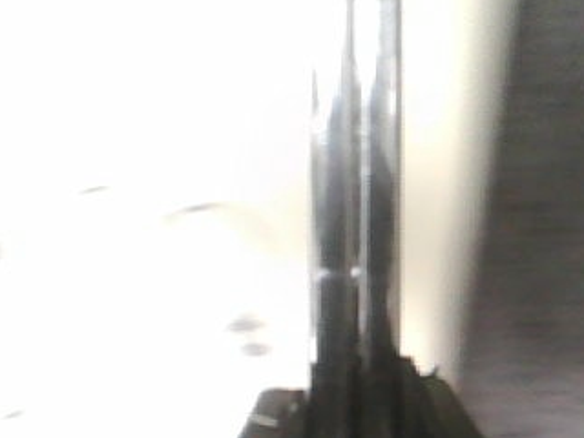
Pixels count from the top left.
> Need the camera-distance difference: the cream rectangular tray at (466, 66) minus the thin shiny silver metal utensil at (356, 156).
Around 6.6 cm
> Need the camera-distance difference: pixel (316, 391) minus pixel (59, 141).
Around -8.8 cm
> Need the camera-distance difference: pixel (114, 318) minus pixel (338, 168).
Around 9.5 cm
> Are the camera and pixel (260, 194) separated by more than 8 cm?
Yes
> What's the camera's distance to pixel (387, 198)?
Around 11.4 cm
